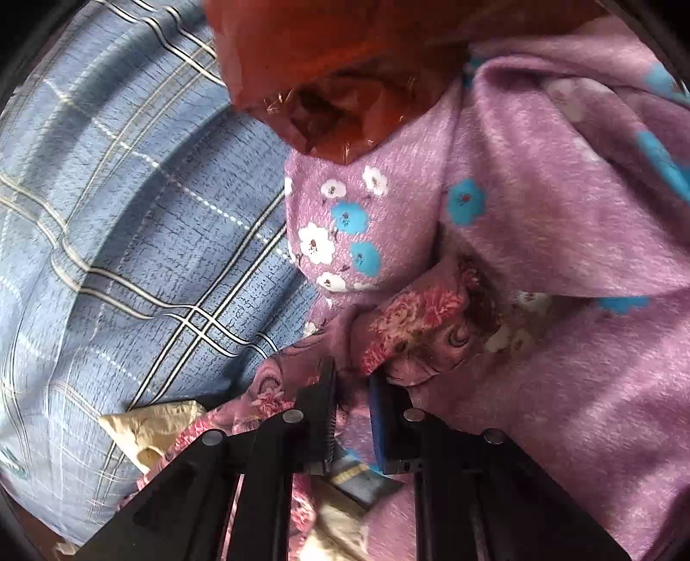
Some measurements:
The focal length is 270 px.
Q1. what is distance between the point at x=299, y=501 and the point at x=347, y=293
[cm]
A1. I get 12.4 cm.

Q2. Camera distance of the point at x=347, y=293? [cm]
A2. The point at x=347, y=293 sits about 14.6 cm away.

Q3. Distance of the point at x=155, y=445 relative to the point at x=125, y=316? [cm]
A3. Close to 11.2 cm.

